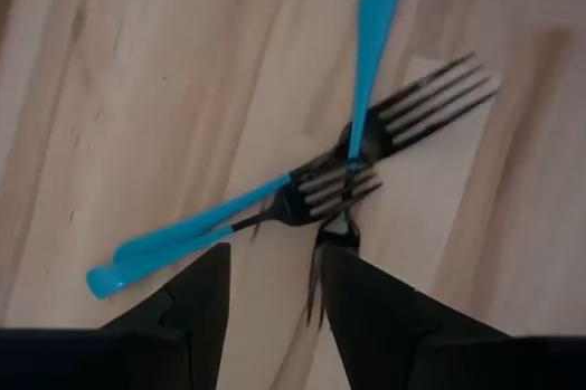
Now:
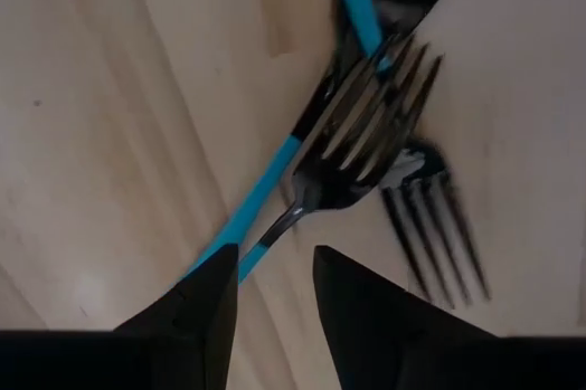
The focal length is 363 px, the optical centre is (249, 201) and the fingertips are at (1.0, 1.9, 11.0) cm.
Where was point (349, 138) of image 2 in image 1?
[319, 184]
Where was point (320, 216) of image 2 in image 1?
[277, 225]
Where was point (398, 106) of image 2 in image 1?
[350, 189]
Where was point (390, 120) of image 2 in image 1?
[343, 191]
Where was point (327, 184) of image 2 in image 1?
[292, 208]
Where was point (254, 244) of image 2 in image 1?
[227, 224]
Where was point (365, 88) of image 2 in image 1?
[337, 168]
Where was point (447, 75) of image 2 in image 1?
[381, 195]
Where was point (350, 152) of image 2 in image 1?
[315, 194]
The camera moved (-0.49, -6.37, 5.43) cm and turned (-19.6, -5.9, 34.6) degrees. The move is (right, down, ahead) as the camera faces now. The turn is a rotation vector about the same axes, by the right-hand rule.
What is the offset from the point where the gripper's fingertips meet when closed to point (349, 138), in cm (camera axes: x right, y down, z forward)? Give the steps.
Match in image 1: (319, 184)
Lens distortion: small
Without the rotation = (319, 184) rotated by (19.6, 5.9, -34.6) degrees = (301, 3)
Parallax in y = 3 - 138 = -135 px
Pixels from centre = 3 - 201 = -198 px
Depth = (focal length * move down - pixels from centre * move ahead) / parallax = (363 * (-6.37) - (-198) * 5.43) / (-135) = (-2312.31 - (-1075.14)) / (-135) = -1237.17 / (-135) = 9.2 cm
Right of the camera = (x - centre x) * depth / focal length = (349 - 249) * 9.2 / 363 = 2.5 cm
Down from the camera = (y - centre y) * depth / focal length = (138 - 201) * 9.2 / 363 = -1.6 cm
Offset = (right, down, depth) - fingertips = (2.5, -1.6, 9.2) - (1.0, 1.9, 11.0) = (1.5, -3.5, -1.8) cm
If I closed now, would that point be between the fingertips? no
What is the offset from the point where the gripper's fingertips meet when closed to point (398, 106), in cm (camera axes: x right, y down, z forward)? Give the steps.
Match in image 1: (350, 189)
Lens distortion: small
Without the rotation = (350, 189) rotated by (19.6, 5.9, -34.6) degrees = (334, -15)
Parallax in y = -15 - 106 = -121 px
Pixels from centre = -15 - 201 = -216 px
Depth = (focal length * move down - pixels from centre * move ahead) / parallax = (363 * (-6.37) - (-216) * 5.43) / (-121) = (-2312.31 - (-1172.88)) / (-121) = -1139.43 / (-121) = 9.4 cm
Right of the camera = (x - centre x) * depth / focal length = (398 - 249) * 9.4 / 363 = 3.9 cm
Down from the camera = (y - centre y) * depth / focal length = (106 - 201) * 9.4 / 363 = -2.5 cm
Offset = (right, down, depth) - fingertips = (3.9, -2.5, 9.4) - (1.0, 1.9, 11.0) = (2.9, -4.4, -1.6) cm
If I closed now, would that point be between the fingertips? no
